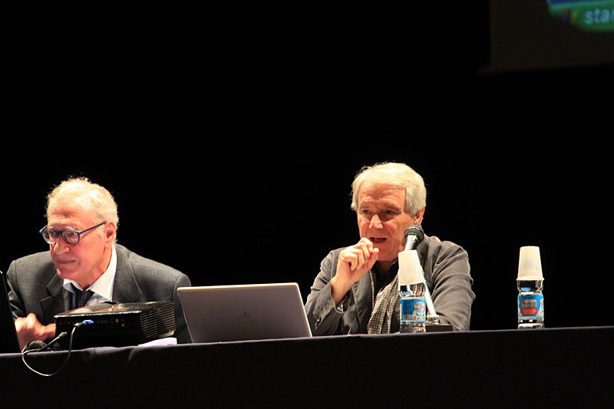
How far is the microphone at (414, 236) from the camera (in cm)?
789.0
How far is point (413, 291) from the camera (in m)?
7.611
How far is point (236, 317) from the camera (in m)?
7.396
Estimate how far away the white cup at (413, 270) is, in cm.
759.4
